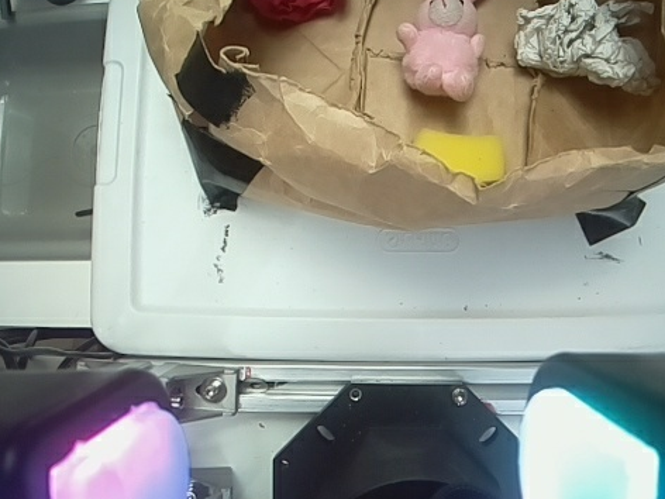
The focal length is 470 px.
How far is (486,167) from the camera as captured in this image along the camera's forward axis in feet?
0.85

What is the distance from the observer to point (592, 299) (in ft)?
0.91

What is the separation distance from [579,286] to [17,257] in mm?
371

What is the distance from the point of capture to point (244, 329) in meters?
0.28

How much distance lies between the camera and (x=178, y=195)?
0.29 metres

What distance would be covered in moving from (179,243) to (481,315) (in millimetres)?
191

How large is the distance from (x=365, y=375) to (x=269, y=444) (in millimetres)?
71

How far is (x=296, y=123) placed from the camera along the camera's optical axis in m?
0.18

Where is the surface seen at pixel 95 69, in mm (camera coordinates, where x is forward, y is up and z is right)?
(318, 126, -168)

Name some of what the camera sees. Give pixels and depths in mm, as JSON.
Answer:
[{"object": "grey sink", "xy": [3, 143], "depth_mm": 325}, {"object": "white paper", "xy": [585, 37], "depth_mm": 249}]

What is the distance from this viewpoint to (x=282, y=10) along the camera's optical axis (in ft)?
0.91

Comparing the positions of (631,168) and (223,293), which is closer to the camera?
(631,168)

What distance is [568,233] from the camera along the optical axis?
280 millimetres

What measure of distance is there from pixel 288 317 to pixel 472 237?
12.3cm

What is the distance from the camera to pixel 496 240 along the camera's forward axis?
28.1cm

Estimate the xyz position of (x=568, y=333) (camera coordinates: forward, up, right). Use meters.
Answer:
(0.276, -0.051, 0.142)

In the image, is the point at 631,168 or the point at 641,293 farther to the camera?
the point at 641,293

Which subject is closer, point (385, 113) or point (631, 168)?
point (631, 168)
